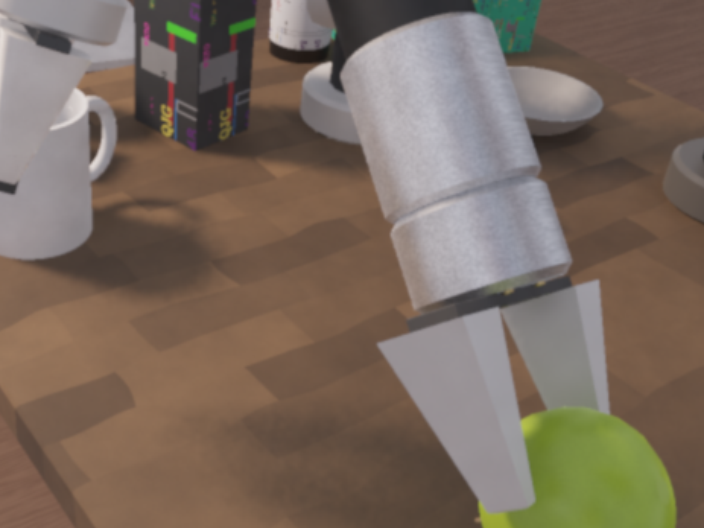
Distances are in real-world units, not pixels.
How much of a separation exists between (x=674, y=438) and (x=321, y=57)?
54.8 centimetres

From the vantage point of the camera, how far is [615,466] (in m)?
0.395

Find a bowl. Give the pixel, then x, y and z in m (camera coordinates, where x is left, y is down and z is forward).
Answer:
(552, 101), at (-0.188, -0.153, 0.948)

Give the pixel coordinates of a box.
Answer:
(192, 5)

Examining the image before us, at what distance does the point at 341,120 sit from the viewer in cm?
83.4

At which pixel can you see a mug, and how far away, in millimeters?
(46, 184), 628 millimeters

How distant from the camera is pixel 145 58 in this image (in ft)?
2.624

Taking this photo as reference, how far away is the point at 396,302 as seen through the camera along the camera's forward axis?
666mm

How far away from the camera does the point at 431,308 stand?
423 millimetres

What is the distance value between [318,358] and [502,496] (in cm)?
23.4

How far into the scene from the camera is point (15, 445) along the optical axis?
66.21 inches

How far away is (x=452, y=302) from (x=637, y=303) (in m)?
0.326

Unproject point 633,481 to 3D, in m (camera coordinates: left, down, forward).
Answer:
(-0.110, 0.085, 0.395)

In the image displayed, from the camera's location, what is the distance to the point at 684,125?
95.6cm

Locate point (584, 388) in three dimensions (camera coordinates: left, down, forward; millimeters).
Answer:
(-107, 58, 464)

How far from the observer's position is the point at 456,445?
0.390m
